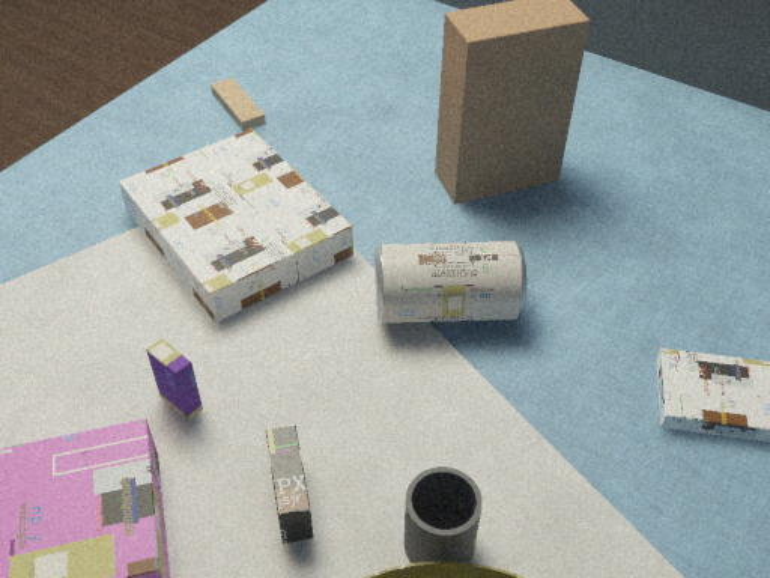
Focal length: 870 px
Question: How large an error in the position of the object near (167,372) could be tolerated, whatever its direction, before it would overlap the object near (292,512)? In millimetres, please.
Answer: 73

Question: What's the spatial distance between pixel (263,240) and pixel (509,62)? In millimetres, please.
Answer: 263

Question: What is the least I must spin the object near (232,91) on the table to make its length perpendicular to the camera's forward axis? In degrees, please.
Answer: 59

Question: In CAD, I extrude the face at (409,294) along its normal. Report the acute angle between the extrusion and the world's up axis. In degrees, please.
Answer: 60

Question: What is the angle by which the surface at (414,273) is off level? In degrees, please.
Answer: 30

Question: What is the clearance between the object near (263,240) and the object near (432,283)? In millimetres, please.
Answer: 42

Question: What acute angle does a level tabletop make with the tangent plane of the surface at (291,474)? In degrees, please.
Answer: 0

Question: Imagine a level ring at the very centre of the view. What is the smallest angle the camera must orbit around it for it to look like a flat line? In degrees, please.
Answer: 46

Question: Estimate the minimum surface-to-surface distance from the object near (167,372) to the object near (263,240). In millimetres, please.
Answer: 70

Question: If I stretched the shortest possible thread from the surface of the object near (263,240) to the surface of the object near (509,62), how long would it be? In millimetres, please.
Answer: 121

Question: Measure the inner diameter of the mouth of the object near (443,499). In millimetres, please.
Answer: 42

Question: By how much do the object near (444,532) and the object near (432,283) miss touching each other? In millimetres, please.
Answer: 163

